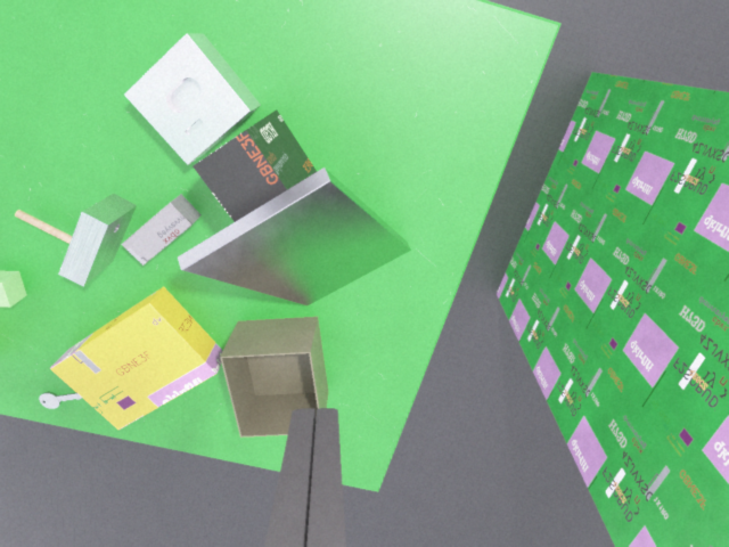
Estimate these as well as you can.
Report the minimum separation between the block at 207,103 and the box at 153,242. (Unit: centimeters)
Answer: 4.5 centimetres
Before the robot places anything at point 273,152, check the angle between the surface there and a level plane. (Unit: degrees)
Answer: 90 degrees
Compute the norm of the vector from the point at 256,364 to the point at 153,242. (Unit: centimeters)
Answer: 17.9 centimetres
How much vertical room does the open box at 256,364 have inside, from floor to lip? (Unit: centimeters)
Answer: 6.5 centimetres
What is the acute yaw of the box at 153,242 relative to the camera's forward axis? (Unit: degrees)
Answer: 50 degrees
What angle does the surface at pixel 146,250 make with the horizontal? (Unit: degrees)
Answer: 0 degrees
